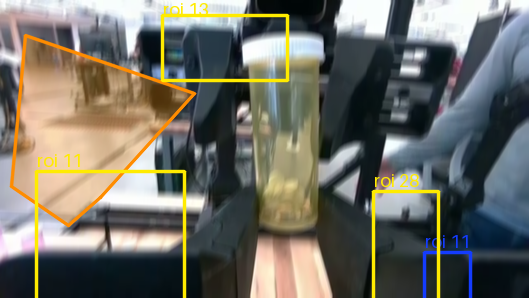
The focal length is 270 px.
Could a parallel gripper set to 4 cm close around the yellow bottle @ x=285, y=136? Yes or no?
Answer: yes
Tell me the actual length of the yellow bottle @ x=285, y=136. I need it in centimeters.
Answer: Roughly 7.0 cm.
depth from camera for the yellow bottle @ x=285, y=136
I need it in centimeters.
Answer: Depth: 9.7 cm.
